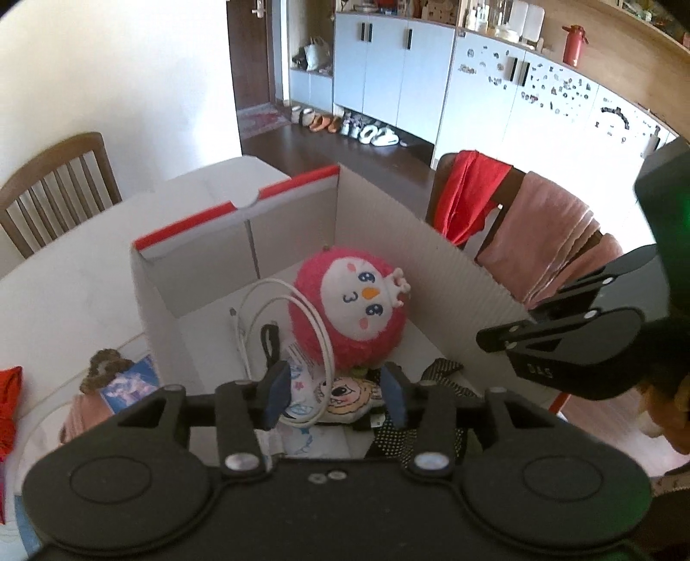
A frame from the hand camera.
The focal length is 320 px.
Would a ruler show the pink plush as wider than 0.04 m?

yep

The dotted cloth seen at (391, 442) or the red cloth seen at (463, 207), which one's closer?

That's the dotted cloth.

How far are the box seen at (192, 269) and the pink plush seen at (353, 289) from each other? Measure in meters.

Close to 0.133 m.

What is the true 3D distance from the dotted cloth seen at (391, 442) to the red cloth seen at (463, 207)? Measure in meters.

My estimate is 0.410 m.

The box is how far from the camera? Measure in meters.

The box sits about 0.242 m away.

